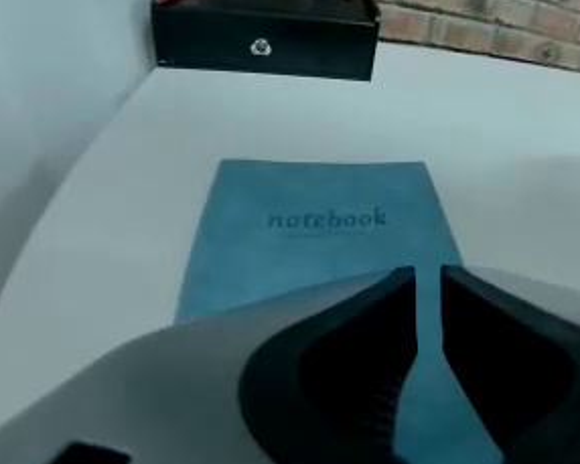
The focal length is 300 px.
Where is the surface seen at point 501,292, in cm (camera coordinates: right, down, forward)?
(5.7, 2.2, 7.7)

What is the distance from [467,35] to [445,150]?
11.56 inches

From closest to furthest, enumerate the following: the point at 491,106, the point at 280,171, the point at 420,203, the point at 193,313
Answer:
the point at 193,313, the point at 420,203, the point at 280,171, the point at 491,106

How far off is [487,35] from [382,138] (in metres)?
0.33

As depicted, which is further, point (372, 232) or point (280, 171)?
point (280, 171)

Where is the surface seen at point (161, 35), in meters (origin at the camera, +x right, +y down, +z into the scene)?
(-0.151, -0.187, 0.294)

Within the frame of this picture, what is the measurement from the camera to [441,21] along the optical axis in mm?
344

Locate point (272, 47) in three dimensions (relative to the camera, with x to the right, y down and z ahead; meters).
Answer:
(-0.030, -0.183, 0.289)

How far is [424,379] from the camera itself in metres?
0.13

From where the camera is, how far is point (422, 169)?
0.21 metres

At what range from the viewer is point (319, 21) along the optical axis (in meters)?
0.26

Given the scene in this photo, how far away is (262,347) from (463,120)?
0.965 ft

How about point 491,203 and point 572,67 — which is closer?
point 491,203

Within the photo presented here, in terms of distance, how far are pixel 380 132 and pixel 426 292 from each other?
0.505 ft

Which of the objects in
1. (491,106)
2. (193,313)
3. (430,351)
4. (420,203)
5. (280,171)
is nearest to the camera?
(430,351)

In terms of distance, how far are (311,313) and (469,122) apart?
27.8 centimetres

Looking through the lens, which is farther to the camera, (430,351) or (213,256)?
(213,256)

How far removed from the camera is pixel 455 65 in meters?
0.34

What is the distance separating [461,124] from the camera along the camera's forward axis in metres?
0.26

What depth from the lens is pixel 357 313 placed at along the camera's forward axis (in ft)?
0.27

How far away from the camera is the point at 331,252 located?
177 millimetres

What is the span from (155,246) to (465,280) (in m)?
0.17

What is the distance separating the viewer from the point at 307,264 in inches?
6.87
